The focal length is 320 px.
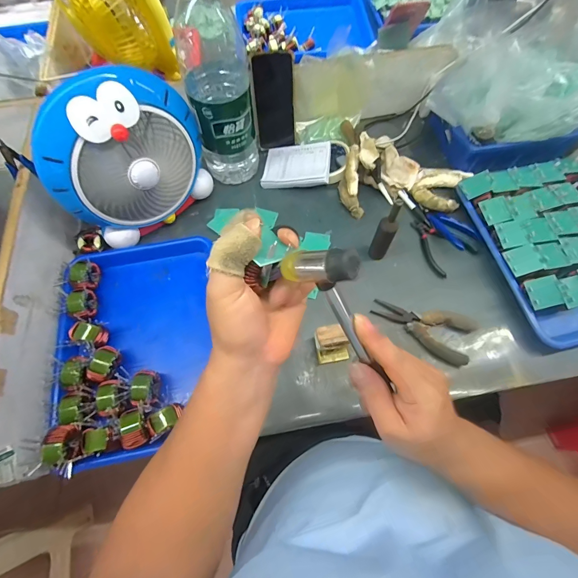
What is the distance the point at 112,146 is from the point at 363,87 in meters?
0.448

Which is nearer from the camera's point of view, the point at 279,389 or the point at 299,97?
the point at 279,389

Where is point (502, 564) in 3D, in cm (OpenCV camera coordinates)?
(14.6, 18.8, 21.9)

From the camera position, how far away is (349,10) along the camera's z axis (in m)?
0.872

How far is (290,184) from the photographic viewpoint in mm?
622

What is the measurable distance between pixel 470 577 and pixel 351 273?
0.710ft

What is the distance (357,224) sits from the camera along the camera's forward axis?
1.980ft

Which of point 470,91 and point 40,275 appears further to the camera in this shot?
point 470,91

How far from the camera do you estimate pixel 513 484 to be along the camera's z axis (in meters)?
0.294

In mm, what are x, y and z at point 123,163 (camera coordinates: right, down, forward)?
(-250, -190, 486)

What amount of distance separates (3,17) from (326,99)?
1.016 meters

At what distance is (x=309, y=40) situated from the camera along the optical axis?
77.3 cm

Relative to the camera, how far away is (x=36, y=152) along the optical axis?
1.347 ft

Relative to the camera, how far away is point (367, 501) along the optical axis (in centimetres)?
31.4

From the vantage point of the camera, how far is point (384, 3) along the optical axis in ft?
2.699

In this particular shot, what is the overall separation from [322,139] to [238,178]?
19.2cm

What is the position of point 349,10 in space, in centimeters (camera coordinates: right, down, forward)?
(16.4, -75.4, 86.9)

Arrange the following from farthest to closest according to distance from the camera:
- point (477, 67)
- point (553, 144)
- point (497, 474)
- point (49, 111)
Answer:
point (553, 144)
point (477, 67)
point (49, 111)
point (497, 474)

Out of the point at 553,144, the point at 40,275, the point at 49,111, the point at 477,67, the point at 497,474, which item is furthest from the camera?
the point at 553,144

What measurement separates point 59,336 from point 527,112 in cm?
82.3

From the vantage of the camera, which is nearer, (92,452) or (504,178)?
(92,452)

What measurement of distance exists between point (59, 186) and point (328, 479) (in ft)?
1.664

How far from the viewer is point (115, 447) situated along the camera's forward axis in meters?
0.423
